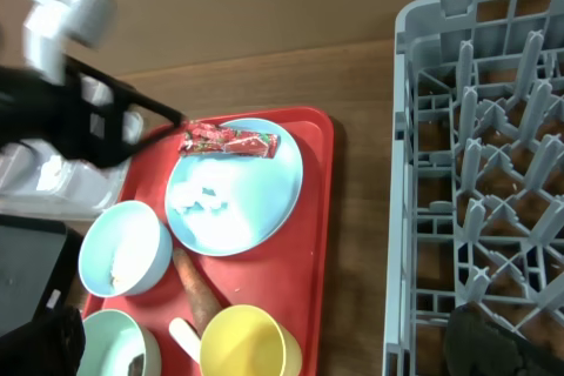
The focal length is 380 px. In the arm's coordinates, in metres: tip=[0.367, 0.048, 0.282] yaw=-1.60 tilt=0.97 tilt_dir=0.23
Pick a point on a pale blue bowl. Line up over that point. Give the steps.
Pale blue bowl: at (128, 220)
Spot straight below the gripper: (379, 372)
Error right in the image ≈ -0.283 m
Error up in the image ≈ 0.174 m
Image right, in the arm's axes = (cos(yaw), sin(yaw)) = (cos(-1.60), sin(-1.60)) = (-0.029, -1.000)
Image up, in the arm's axes = (-sin(yaw), cos(yaw)) = (1.000, -0.029)
Move = error right · image right + error up · image up = -0.283 · (-0.029, -1.000) + 0.174 · (1.000, -0.029) = (0.182, 0.278) m
Goal = tip + move = (0.367, 0.048) + (0.182, 0.278) = (0.549, 0.326) m
Length of the move = √(0.182² + 0.278²) = 0.332 m
Lined up before the move (within 0.02 m)? 0.332 ≥ 0.02, so no
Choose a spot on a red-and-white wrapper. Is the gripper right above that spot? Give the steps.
Red-and-white wrapper: at (209, 139)
Spot straight below the gripper: (379, 372)
Error right in the image ≈ -0.179 m
Error up in the image ≈ 0.277 m
Image right, in the arm's axes = (cos(yaw), sin(yaw)) = (cos(-1.60), sin(-1.60)) = (-0.029, -1.000)
Image up, in the arm's axes = (-sin(yaw), cos(yaw)) = (1.000, -0.029)
Move = error right · image right + error up · image up = -0.179 · (-0.029, -1.000) + 0.277 · (1.000, -0.029) = (0.282, 0.171) m
Goal = tip + move = (0.367, 0.048) + (0.282, 0.171) = (0.649, 0.219) m
Length of the move = √(0.282² + 0.171²) = 0.330 m
Lined up (within 0.02 m)? 0.330 ≥ 0.02, so no
